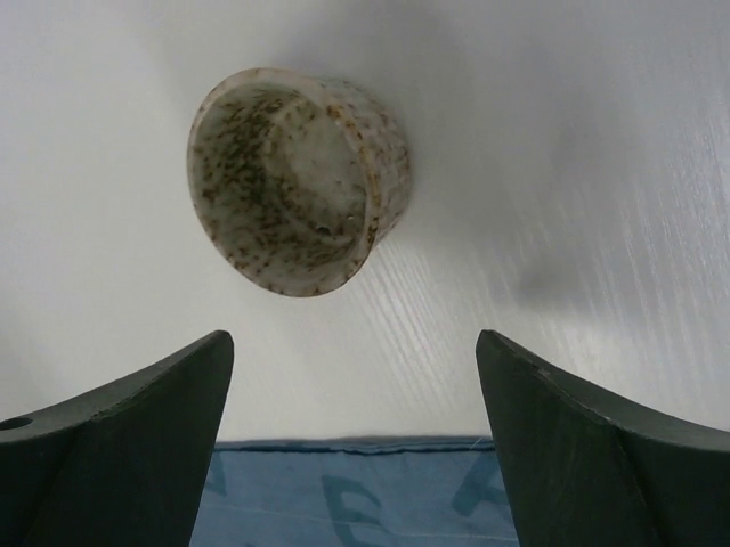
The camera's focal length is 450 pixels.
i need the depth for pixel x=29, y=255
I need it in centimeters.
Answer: 30.8 centimeters.
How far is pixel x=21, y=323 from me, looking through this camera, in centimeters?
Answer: 35.6 centimeters.
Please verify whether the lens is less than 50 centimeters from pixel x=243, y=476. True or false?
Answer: True.
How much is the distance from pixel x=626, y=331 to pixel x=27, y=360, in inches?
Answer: 17.5 inches.
